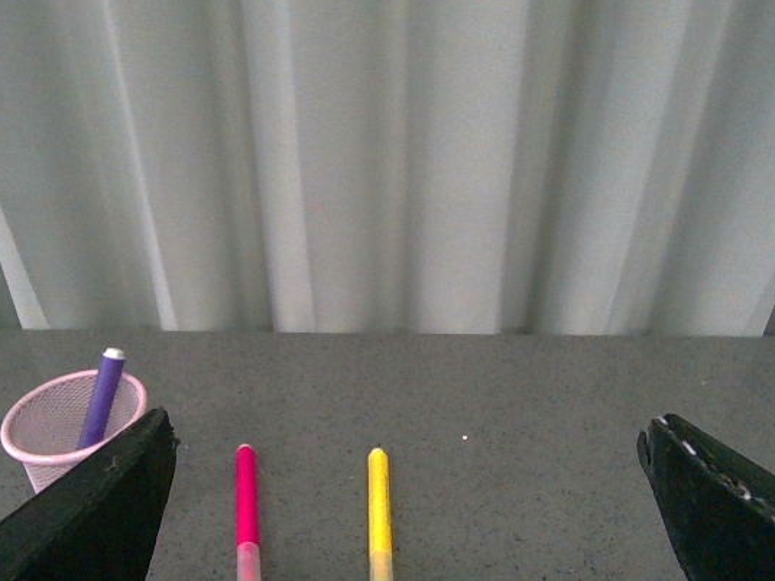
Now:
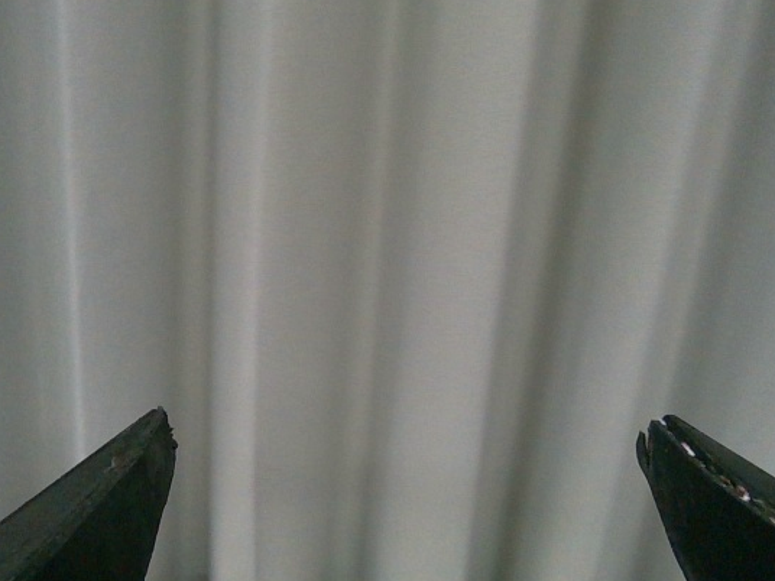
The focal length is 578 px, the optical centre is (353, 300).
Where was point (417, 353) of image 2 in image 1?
[459, 78]
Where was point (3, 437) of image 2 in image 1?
[71, 194]
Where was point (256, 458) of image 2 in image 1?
[307, 196]
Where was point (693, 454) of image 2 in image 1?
on the gripper
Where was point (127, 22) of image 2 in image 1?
out of view
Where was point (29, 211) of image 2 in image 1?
out of view
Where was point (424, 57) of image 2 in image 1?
out of view
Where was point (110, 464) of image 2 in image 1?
on the gripper
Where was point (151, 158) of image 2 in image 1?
out of view
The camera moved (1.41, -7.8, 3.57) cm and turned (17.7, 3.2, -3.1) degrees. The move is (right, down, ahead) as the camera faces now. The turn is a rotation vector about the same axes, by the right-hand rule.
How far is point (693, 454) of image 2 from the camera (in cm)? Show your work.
In image 1: it moves with the camera, so can't triangulate
Estimated depth ~ 8.7 cm
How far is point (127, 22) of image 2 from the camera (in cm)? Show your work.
In image 1: out of view, so can't triangulate
Estimated depth ~ 43.6 cm
